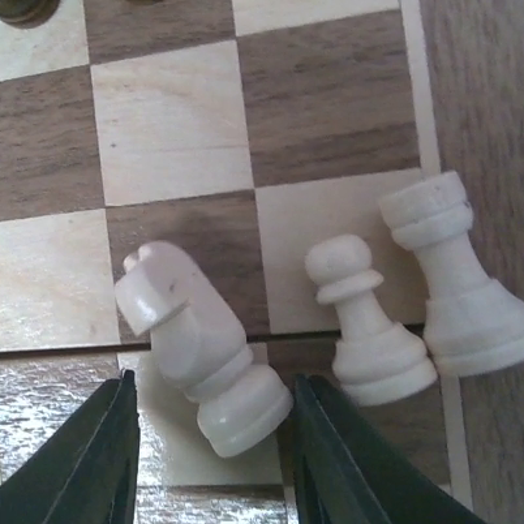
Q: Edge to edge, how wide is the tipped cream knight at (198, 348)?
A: 0.7 inches
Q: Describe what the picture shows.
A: A gripper's two black fingers reach over a wooden chessboard where a white knight, pawn and rook are lying on their sides, with parts of dark pieces at the top left.
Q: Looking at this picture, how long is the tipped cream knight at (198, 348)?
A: 1.6 inches
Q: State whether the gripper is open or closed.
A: It is open.
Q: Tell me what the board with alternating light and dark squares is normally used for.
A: It is used for playing board games such as chess.
